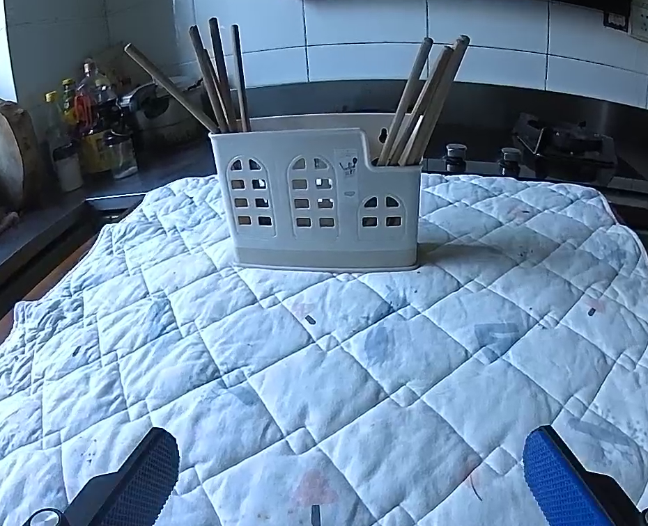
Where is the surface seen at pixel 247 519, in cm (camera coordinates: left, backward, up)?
(4.3, -20.0, -13.7)

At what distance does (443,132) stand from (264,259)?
72.5cm

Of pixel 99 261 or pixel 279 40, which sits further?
pixel 279 40

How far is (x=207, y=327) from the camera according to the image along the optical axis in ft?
1.18

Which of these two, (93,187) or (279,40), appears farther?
(279,40)

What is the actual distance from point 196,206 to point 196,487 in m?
0.46

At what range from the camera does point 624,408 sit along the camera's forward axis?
0.23m

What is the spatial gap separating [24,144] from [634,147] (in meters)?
1.48

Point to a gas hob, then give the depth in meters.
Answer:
(559, 148), 0.791 meters

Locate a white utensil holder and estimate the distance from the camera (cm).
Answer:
(323,198), 38.6 cm

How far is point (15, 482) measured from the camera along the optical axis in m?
0.22

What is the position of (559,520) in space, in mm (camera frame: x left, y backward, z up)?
(-53, -73, -57)

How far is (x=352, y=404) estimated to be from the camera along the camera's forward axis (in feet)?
0.89

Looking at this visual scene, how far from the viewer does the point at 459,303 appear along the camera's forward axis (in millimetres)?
360

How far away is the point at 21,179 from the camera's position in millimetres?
760

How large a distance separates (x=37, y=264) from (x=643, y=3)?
5.163 feet

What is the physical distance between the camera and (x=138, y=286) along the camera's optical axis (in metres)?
0.43

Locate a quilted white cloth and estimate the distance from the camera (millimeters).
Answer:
(350, 395), 277 millimeters

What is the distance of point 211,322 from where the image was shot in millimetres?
365

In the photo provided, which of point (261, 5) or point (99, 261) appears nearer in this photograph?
point (99, 261)
